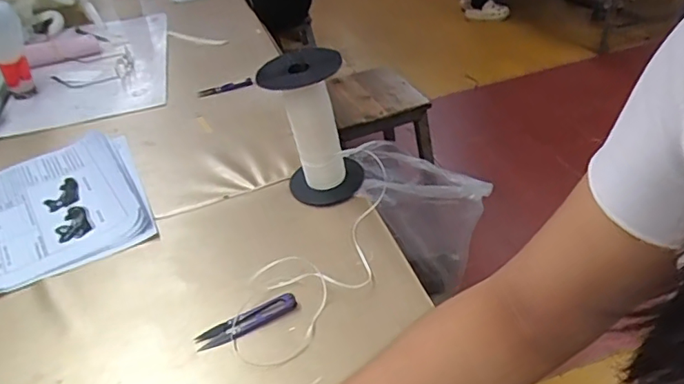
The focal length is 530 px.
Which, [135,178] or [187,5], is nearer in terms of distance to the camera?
[135,178]

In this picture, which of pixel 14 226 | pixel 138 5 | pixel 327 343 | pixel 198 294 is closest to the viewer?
pixel 327 343

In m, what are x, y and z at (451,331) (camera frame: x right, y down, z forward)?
(0.074, 0.094, 0.357)

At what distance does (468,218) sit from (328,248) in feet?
0.75

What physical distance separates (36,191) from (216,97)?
326 millimetres

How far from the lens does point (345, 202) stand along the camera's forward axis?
0.65 m

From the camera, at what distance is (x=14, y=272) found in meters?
0.61

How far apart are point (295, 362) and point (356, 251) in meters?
0.15

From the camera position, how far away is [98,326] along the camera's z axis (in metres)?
0.54

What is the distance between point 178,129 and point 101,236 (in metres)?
0.25

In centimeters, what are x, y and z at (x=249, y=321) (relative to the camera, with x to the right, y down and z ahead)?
(-9.0, 12.6, 51.6)

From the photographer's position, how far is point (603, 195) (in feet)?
0.94

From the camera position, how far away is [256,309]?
0.53 meters

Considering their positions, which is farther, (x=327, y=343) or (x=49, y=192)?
(x=49, y=192)

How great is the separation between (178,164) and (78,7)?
773 mm

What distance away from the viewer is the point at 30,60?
1057 mm

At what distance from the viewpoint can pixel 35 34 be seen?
121.8 centimetres

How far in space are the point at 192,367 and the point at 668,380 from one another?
0.39 meters

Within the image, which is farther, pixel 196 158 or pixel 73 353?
pixel 196 158

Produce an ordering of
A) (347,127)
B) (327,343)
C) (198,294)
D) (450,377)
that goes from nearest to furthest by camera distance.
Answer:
(450,377) → (327,343) → (198,294) → (347,127)

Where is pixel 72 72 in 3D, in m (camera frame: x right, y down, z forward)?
(-0.538, -0.239, 1.055)

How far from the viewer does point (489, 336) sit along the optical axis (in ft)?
1.16

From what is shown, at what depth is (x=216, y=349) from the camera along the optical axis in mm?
496
